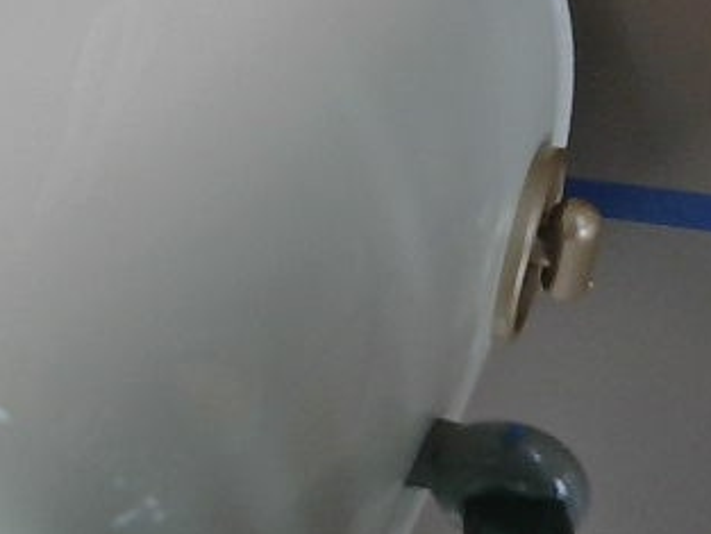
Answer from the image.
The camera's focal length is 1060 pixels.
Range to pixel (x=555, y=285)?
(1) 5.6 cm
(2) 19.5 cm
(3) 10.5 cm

2

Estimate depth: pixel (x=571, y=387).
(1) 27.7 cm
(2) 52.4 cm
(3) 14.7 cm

1

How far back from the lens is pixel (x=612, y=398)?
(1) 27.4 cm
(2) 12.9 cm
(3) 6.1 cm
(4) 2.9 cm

1

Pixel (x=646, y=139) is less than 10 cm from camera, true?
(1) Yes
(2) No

2

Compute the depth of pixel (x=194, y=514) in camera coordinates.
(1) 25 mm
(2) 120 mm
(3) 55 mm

2

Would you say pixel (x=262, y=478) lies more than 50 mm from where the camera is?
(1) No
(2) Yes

2

